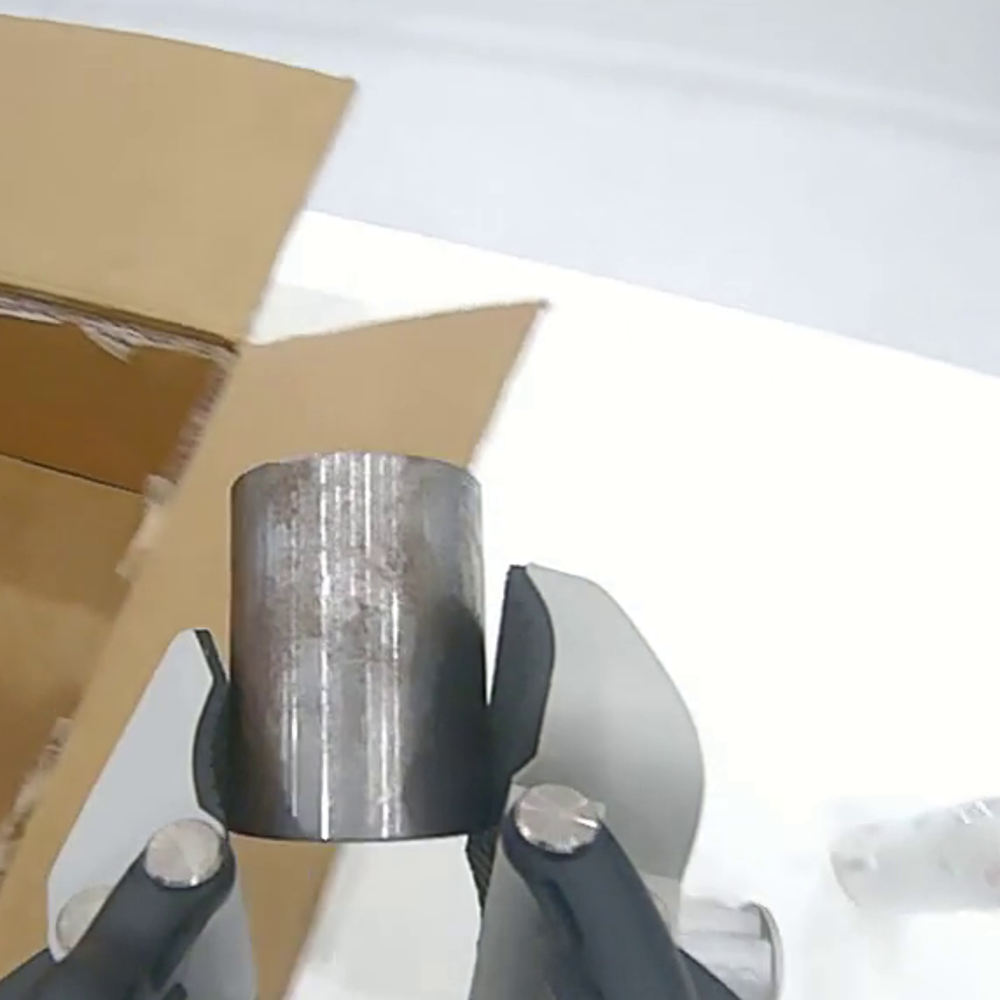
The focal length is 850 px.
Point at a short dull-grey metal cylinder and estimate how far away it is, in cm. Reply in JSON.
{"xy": [361, 686], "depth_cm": 10.9}
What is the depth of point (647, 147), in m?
1.316
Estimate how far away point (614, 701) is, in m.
0.098
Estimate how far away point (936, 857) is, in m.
0.299
